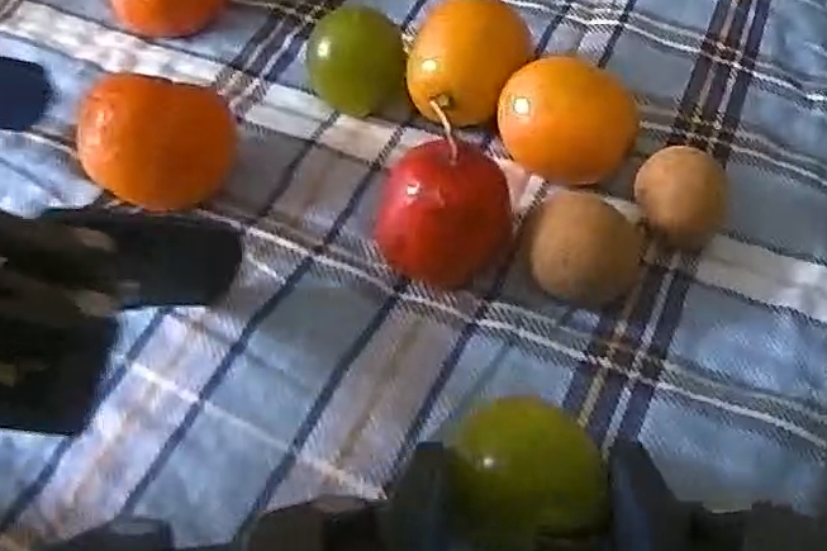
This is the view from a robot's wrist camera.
Input: Is the green fruit @ (357, 48)'s width under 1 centimetre? Answer in JSON.
Output: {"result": false}
